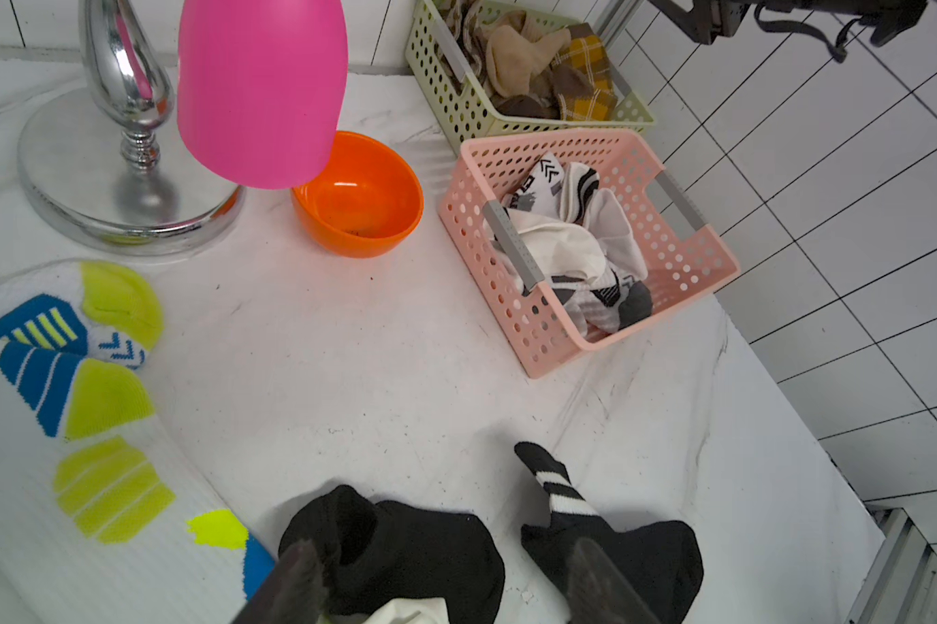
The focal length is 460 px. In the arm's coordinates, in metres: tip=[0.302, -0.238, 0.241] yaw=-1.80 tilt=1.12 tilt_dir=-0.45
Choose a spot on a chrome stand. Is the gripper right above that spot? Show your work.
Chrome stand: at (112, 196)
Where the gripper would land: (269, 609)
Gap right in the picture ≈ -0.155 m
Gap up in the picture ≈ 0.227 m
Picture right, in the arm's axes = (cos(yaw), sin(yaw)) = (cos(-1.80), sin(-1.80)) = (-0.227, -0.974)
Picture up, in the arm's axes = (-sin(yaw), cos(yaw)) = (0.974, -0.227)
Move = gap right · picture right + gap up · picture up = -0.155 · (-0.227, -0.974) + 0.227 · (0.974, -0.227) = (0.256, 0.099) m
Target = tip + move = (0.302, -0.238) + (0.256, 0.099) = (0.558, -0.139) m
Length of the move = √(0.256² + 0.099²) = 0.274 m
Lined up (within 0.02 m)? 0.274 ≥ 0.02, so no
